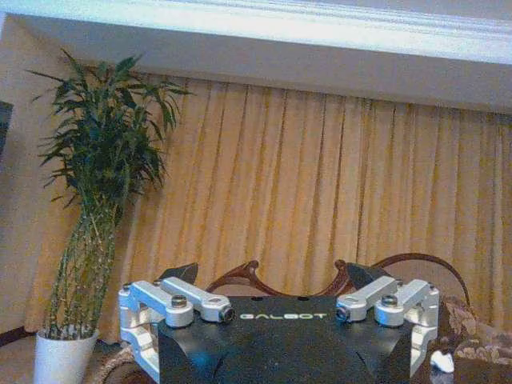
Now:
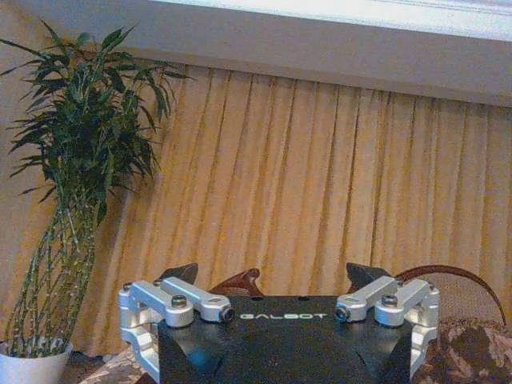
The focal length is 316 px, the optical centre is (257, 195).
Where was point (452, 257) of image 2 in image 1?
[428, 245]
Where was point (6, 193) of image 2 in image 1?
[30, 199]
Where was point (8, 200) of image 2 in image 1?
[31, 206]
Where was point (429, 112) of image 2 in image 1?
[407, 117]
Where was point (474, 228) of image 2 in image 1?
[448, 220]
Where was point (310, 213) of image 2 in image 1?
[302, 210]
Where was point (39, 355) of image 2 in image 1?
[72, 338]
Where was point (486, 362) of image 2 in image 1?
[447, 331]
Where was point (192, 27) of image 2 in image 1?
[193, 49]
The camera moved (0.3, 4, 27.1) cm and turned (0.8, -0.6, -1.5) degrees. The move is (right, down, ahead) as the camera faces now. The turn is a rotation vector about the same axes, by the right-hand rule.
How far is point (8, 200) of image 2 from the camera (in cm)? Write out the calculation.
Same point in image 1: (31, 206)
Lens distortion: small
Corrected for the turn = (31, 206) rotated by (-0.8, 0.6, 1.5) degrees = (36, 204)
Shift in x = 36 - 8 = 28 px
Pixels from centre = 36 - 257 = -221 px
Depth = (focal length * move right - pixels from centre * move ahead) / shift = (316 * 0.3 - (-221) * 27.1) / 28 = (94.8 - (-5989.1)) / 28 = 6083.9 / 28 = 217.3 cm
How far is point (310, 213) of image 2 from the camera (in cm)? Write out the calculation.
Same point in image 1: (302, 210)
Lens distortion: small
Corrected for the turn = (302, 210) rotated by (-0.8, 0.6, 1.5) degrees = (305, 216)
Shift in x = 305 - 310 = -5 px, too small to triangulate
Depth: about 231.8 cm
